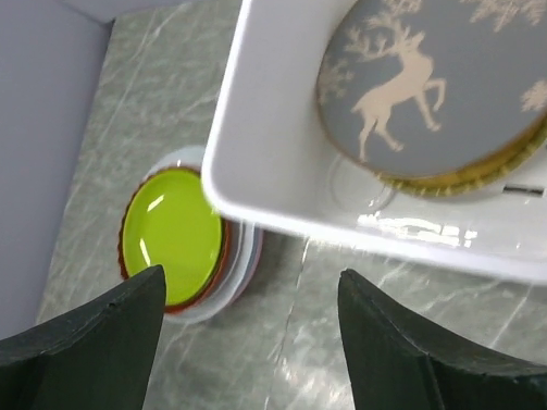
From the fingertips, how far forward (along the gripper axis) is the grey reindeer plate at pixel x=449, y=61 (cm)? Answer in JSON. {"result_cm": 25.0}
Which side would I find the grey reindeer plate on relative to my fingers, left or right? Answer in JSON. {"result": "right"}
